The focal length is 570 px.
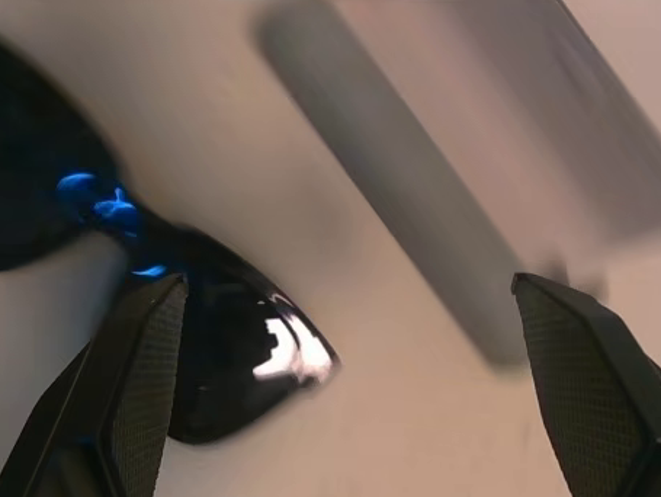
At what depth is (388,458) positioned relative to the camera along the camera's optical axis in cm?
18.4

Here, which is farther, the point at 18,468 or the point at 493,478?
the point at 493,478

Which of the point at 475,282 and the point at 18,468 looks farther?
the point at 475,282

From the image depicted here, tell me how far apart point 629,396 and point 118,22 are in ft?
0.611

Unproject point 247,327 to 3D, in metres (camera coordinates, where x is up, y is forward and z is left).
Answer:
(-0.025, 0.177, 0.026)

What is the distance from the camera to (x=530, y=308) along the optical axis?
0.122 metres

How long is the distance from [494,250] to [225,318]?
108 millimetres

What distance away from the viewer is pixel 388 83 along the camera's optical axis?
0.743 feet

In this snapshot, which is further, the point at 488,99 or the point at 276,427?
the point at 488,99

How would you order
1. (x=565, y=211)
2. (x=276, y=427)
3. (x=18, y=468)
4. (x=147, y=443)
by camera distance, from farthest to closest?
1. (x=565, y=211)
2. (x=276, y=427)
3. (x=147, y=443)
4. (x=18, y=468)

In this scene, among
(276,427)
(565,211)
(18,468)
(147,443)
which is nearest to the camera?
(18,468)

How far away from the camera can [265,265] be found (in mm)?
187

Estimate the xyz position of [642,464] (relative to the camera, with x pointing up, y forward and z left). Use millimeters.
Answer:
(-29, 78, -42)

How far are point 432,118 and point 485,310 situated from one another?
0.255ft

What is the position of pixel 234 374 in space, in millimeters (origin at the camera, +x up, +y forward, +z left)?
(-38, 172, 29)

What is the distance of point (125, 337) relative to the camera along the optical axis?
0.311ft

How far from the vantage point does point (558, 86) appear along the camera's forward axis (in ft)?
0.828

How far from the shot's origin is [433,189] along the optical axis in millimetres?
220

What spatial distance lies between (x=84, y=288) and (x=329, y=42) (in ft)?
0.423

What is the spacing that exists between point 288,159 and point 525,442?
0.131m

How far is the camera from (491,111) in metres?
0.242

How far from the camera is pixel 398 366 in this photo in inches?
7.66
